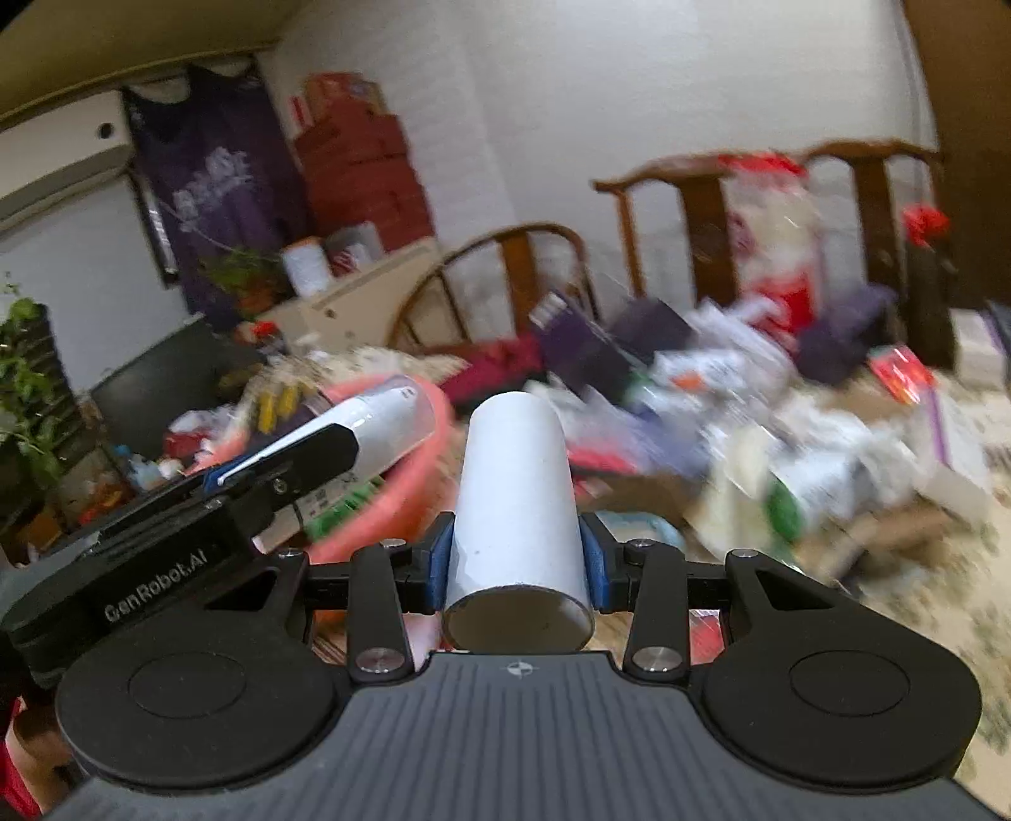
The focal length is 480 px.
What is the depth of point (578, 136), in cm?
128.4
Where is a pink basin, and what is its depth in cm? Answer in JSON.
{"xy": [405, 499], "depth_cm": 30.3}
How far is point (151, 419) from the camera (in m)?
1.086
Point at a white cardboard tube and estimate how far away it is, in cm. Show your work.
Location: (515, 499)
Opposite edges: (453, 524), (579, 521)
Span in pixels = sqrt((579 - 453)^2 + (524 - 521)^2) = 126 px
True span: about 3.2 cm
Distance = focal length * true span / span in pixels = 480 * 3.2 / 126 = 12.2 cm
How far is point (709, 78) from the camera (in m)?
1.005
